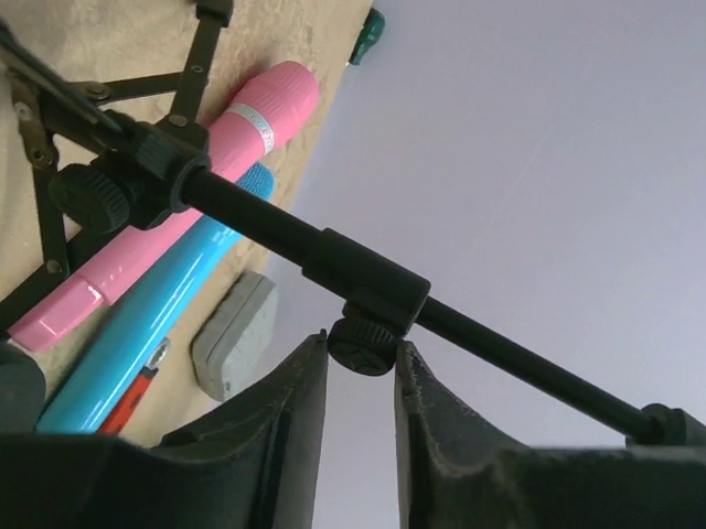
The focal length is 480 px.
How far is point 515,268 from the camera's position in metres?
0.60

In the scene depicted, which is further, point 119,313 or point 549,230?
point 549,230

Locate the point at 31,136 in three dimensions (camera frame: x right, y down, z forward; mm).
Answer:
(-103, -41, 159)

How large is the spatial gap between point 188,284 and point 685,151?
52.0 cm

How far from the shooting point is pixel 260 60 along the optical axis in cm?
32.2

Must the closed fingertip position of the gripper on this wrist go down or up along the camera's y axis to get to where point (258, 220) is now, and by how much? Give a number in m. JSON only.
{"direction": "up", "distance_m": 0.040}

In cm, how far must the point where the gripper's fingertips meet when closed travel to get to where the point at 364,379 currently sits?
60.4

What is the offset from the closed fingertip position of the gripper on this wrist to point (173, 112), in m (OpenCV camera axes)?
(-0.068, -0.082, 0.032)

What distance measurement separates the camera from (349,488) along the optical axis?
0.84 meters

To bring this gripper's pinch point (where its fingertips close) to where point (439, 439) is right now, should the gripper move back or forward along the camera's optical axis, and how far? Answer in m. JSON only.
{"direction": "back", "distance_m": 0.077}

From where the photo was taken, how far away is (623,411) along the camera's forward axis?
0.15 meters

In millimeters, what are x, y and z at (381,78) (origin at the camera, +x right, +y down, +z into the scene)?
(34, -217, 553)

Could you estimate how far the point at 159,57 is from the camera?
228 millimetres

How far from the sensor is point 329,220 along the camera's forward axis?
0.64m

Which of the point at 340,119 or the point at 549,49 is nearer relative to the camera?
the point at 549,49

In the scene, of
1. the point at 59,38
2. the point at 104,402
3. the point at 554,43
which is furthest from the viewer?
the point at 554,43

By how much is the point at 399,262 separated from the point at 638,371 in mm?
352

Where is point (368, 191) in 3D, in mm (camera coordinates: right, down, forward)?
(22, -94, 611)

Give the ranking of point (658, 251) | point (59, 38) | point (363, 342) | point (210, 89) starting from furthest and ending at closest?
point (658, 251) → point (210, 89) → point (59, 38) → point (363, 342)

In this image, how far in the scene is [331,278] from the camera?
0.15 m

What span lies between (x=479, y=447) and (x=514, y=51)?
1.740 feet

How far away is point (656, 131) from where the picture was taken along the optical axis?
0.49 meters

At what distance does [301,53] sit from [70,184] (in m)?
0.28

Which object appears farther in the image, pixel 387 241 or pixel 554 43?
pixel 387 241

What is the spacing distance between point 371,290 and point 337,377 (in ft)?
2.03

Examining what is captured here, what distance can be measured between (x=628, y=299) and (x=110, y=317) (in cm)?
56.4

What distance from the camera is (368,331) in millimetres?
143
